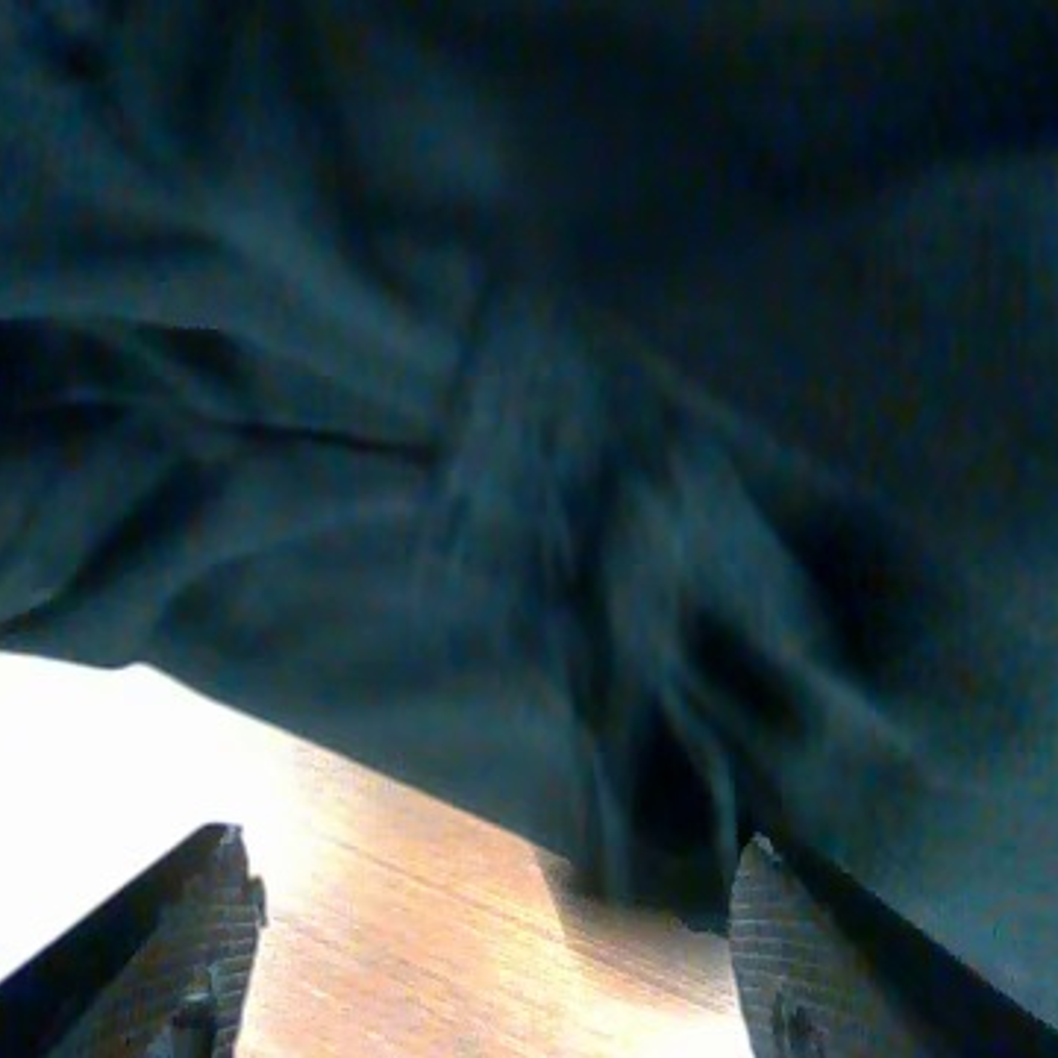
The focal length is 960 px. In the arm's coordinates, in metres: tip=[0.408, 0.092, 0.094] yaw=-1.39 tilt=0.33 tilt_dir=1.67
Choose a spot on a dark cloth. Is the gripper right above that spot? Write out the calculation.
Dark cloth: at (712, 409)
Where the gripper would land: (662, 520)
Gap right in the picture ≈ 0.007 m
Gap up in the picture ≈ 0.023 m
Picture right, in the arm's axes = (cos(yaw), sin(yaw)) = (cos(-1.39), sin(-1.39)) = (0.180, -0.984)
Picture up, in the arm's axes = (-sin(yaw), cos(yaw)) = (0.984, 0.180)
Move = gap right * picture right + gap up * picture up = 0.007 * (0.180, -0.984) + 0.023 * (0.984, 0.180) = (0.024, -0.003) m
Goal = tip + move = (0.408, 0.092) + (0.024, -0.003) = (0.432, 0.089) m
Distance to move = sqrt(0.024^2 + (-0.003)^2) = 0.024 m
Lined up (within 0.02 m)? 0.024 >= 0.02, so no
